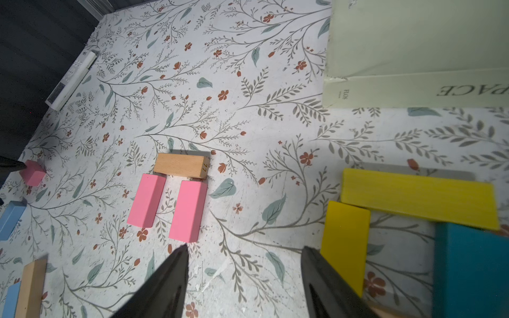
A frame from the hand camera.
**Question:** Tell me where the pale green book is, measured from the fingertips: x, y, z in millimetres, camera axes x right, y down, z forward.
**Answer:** (131, -126, 44)

